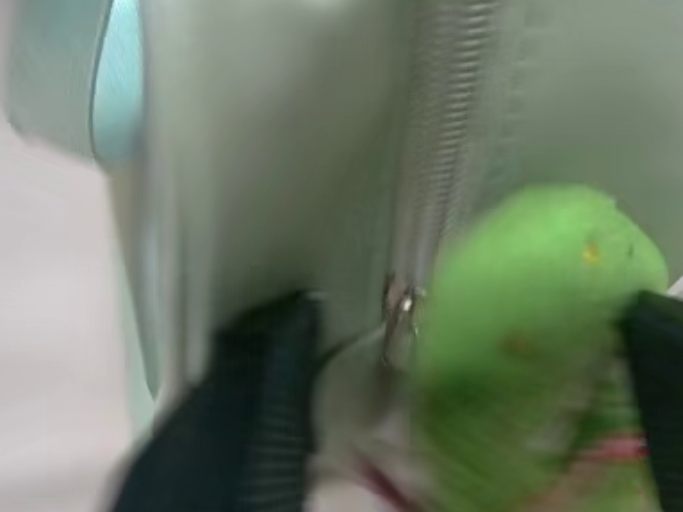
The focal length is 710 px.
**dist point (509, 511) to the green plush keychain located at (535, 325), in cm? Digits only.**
3

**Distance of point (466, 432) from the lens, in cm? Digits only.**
10

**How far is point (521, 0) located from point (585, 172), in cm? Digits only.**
3

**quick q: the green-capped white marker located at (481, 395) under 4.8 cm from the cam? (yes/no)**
can't see any green-capped white marker

